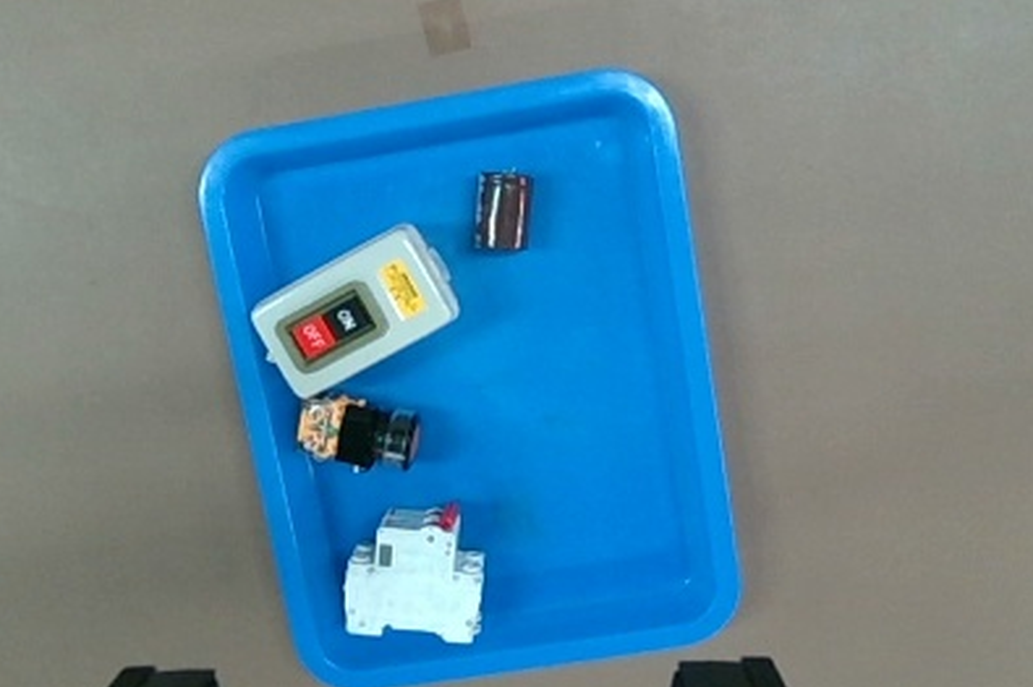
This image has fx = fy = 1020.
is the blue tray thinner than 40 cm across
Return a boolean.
true
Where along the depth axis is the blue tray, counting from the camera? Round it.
58 cm
